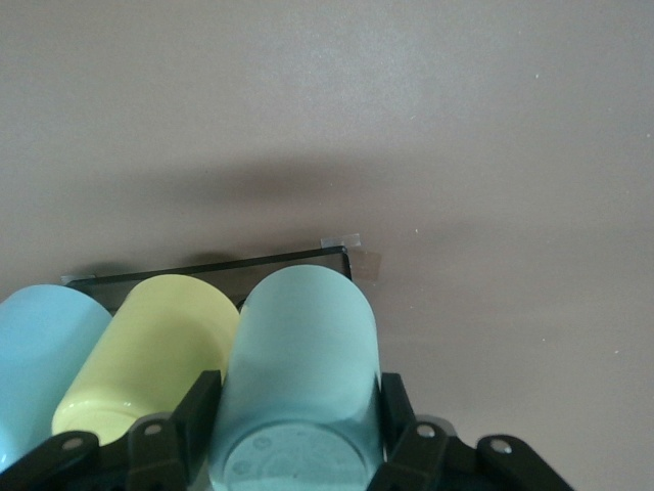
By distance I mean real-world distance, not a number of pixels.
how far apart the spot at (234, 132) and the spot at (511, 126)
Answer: roughly 197 millimetres
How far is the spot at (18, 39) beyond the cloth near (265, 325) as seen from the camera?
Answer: not visible
